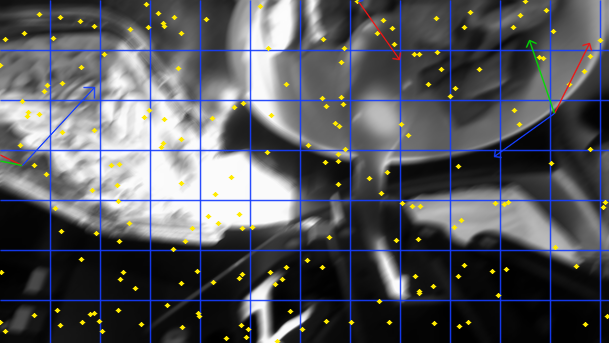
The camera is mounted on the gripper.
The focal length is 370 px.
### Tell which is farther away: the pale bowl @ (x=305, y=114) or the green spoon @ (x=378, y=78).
pale bowl

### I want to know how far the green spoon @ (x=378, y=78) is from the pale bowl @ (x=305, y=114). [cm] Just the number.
4.2

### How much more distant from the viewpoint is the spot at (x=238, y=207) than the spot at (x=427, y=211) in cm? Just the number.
15.0

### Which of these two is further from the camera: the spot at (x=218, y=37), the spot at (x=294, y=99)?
spot at (x=218, y=37)

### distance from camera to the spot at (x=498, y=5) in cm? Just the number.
11.8

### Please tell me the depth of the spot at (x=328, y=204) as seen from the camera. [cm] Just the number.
31.7

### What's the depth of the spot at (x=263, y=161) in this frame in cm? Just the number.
34.3

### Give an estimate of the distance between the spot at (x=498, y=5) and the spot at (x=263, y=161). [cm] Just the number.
25.0

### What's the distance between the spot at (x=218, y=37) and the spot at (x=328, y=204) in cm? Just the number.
16.5

